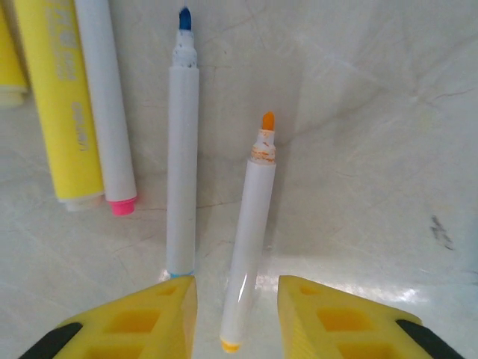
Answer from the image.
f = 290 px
**Question:** If the pink-ended pen at (105, 105) is handed over to where the blue pen at (182, 164) sits, which way does it travel in the image, left or right?
**Answer:** right

**Question:** Suppose a camera move to centre the yellow pen at (58, 105) is too small. Which side of centre will the yellow pen at (58, 105) still be on, right or left?
**Answer:** left

**Question:** If the arm picks up objects in order from the right of the image to the left, which does it grab first, the orange pen at (250, 224) or the pink-ended pen at (105, 105)?
**Answer:** the orange pen

**Question:** Sweeping a ruler's edge top-to-bottom across the picture, which object does it meet first, the orange pen at (250, 224) or the blue pen at (182, 164)?
**Answer:** the blue pen

**Question:** Starting at the middle of the photo, does the path to the yellow pen at (58, 105) head away from or towards the right border?
**Answer:** away from

